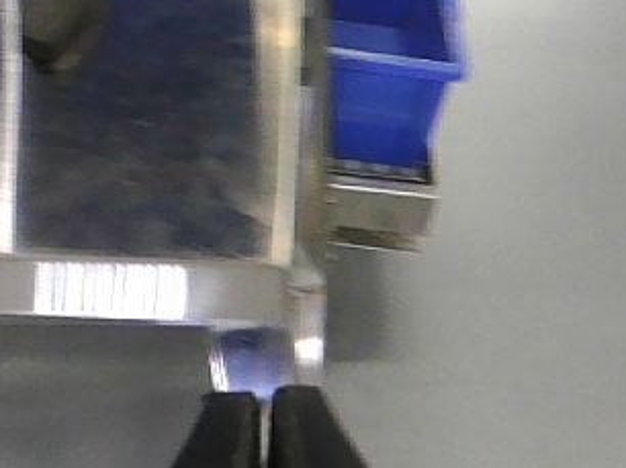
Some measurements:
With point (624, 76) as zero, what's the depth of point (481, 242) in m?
-0.25
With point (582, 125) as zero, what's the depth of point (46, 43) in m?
-1.14
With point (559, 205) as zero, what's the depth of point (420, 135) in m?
-0.26
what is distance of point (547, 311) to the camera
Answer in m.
1.40
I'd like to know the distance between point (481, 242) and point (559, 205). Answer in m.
0.14
